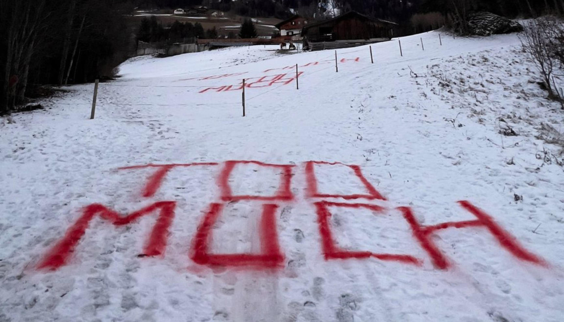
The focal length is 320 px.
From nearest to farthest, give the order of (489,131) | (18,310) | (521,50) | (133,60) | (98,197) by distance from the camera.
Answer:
(18,310), (98,197), (489,131), (521,50), (133,60)

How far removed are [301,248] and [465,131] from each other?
7435mm

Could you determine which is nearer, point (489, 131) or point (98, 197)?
point (98, 197)

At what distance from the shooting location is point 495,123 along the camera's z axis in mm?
10039

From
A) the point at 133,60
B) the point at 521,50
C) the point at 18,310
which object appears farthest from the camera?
the point at 133,60

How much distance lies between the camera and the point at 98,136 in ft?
29.9

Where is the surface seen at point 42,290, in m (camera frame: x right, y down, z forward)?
(-2.61, 1.41, 3.53)

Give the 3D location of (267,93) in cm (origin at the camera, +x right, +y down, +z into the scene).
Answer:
(-77, -350, 1688)

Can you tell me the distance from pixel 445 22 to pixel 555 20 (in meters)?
20.1

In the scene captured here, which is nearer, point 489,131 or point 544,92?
point 489,131

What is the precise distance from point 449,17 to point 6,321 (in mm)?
42432

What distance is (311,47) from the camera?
45281mm

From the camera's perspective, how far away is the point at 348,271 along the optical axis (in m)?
4.02

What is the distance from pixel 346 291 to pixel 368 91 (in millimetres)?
12645

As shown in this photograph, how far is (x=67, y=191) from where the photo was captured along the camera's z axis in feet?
19.4

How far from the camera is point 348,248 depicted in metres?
4.46

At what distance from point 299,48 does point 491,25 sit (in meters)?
26.7

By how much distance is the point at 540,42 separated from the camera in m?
12.9

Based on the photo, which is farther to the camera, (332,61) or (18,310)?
(332,61)

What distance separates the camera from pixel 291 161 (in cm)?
793

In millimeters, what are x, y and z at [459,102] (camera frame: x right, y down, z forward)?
(6636, -2186, 12055)

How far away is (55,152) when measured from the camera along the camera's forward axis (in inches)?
309

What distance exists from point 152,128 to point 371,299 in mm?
8911
